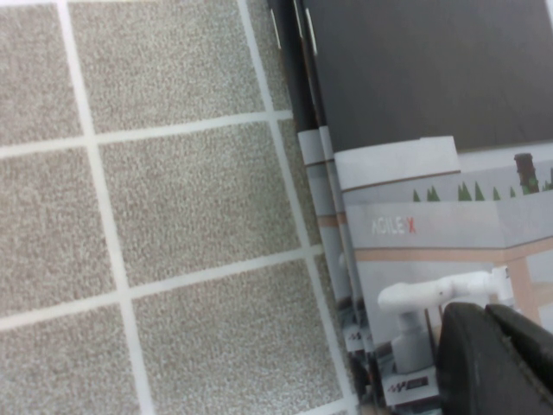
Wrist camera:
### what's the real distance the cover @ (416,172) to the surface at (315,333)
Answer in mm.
40 mm

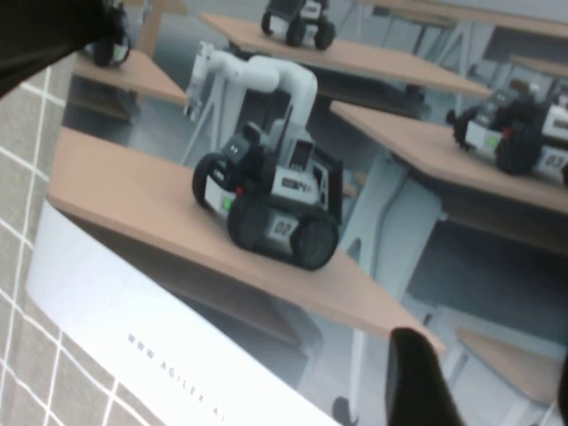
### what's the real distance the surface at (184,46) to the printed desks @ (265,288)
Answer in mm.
98 mm

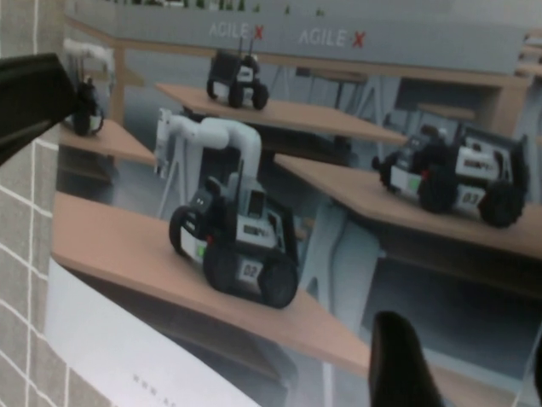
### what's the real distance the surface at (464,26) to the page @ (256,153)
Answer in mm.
79 mm

